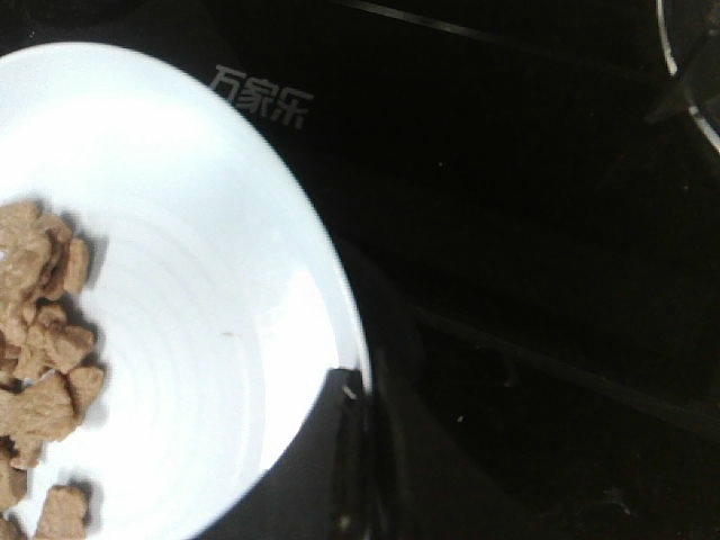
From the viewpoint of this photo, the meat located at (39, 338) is 14.8 centimetres away.
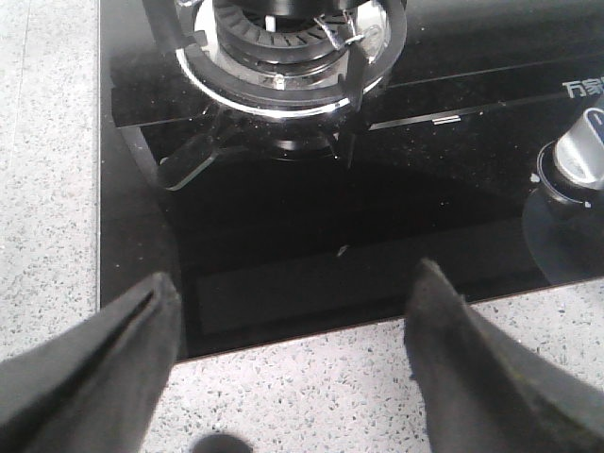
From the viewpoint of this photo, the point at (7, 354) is 25.8 centimetres away.
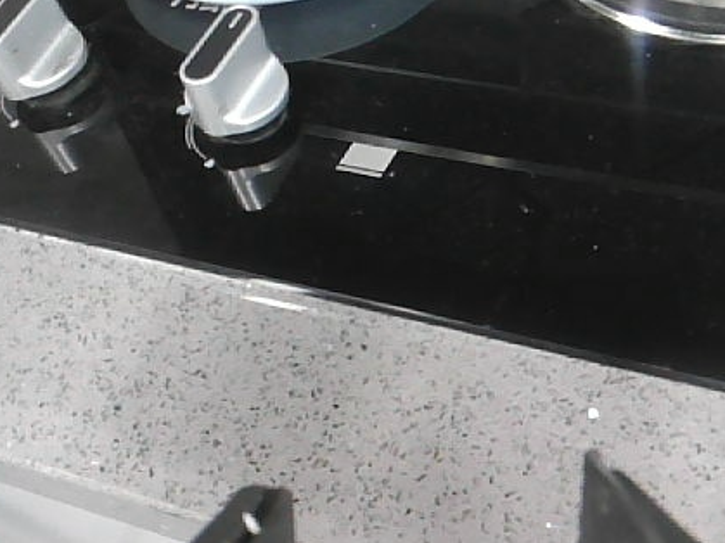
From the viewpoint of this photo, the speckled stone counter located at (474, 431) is 26.8 centimetres away.
